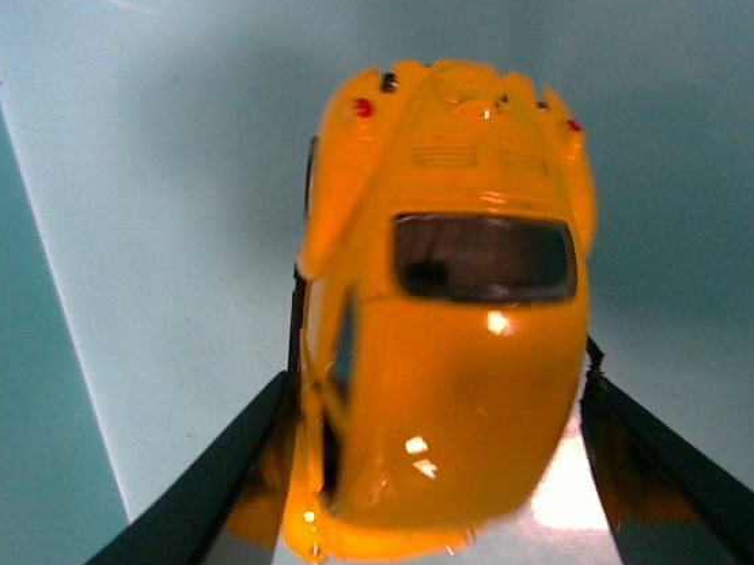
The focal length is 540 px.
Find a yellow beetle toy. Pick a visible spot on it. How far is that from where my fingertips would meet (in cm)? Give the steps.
Where the fingertips would meet: at (425, 374), depth ≈ 10.2 cm
Yellow beetle toy: at (455, 295), depth ≈ 7.1 cm
Ahead = object depth − fingertip depth = 7.1 − 10.2 = -3.1 cm
Right of the fingertips ≈ 0.1 cm
Down from the fingertips ≈ -1.7 cm
Total distance = √(ahead² + right² + down²) = √((-3.1)² + 0.1² + (-1.7)²) = 3.5 cm
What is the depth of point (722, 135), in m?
0.122
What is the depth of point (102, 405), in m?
0.169
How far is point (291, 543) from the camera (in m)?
0.096
